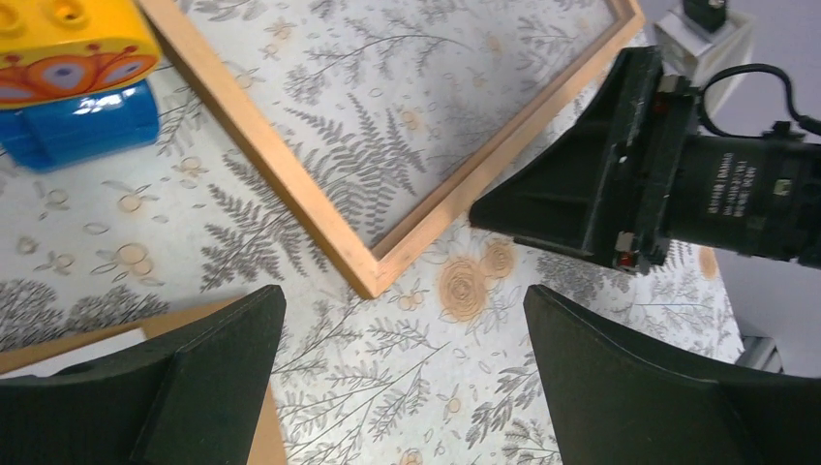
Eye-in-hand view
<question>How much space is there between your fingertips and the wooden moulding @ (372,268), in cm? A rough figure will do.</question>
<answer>9 cm</answer>
